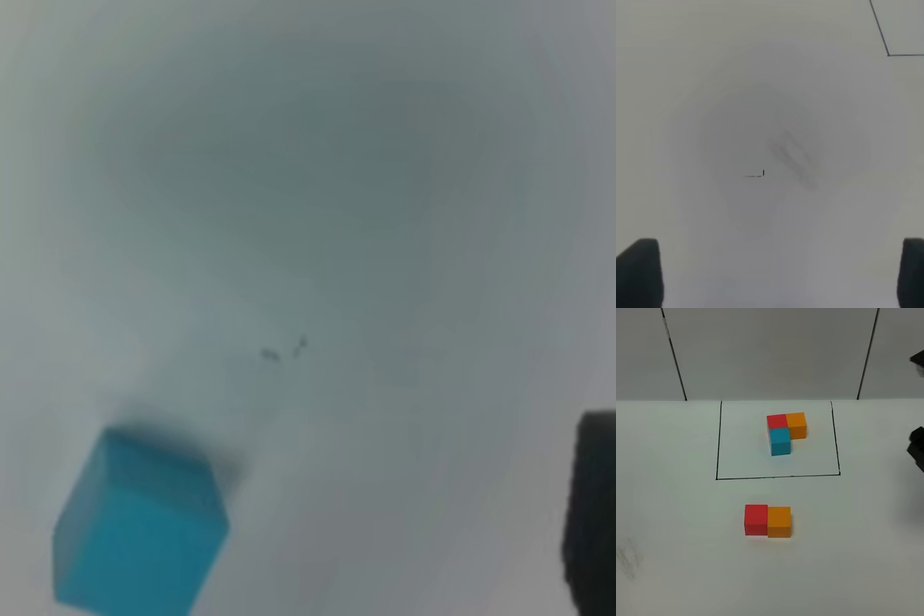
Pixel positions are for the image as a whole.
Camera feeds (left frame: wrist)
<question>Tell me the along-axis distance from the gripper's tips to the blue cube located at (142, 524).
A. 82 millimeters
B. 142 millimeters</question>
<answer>B</answer>
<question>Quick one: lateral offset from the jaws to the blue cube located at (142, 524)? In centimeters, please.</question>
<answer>left 1.8 centimeters</answer>
